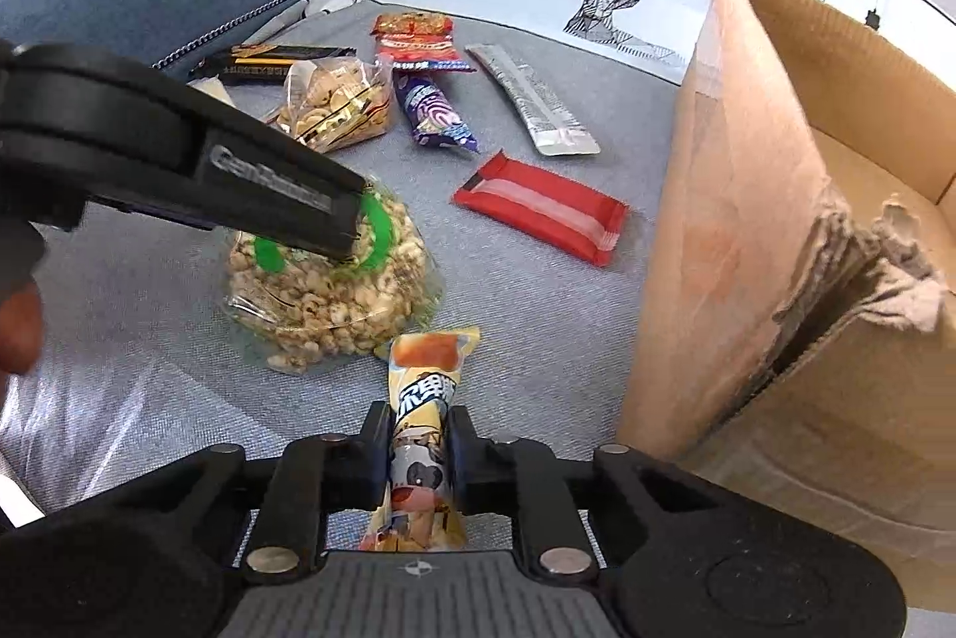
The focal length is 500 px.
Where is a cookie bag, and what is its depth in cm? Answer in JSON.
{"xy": [309, 311], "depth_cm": 17.6}
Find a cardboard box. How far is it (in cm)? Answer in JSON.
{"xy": [795, 368], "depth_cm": 7.4}
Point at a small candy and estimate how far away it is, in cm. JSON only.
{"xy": [437, 125], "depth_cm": 26.3}
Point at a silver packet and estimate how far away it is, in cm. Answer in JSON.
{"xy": [556, 131], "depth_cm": 28.5}
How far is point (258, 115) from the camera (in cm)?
30.2
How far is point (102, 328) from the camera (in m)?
0.20
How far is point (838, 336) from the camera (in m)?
0.06
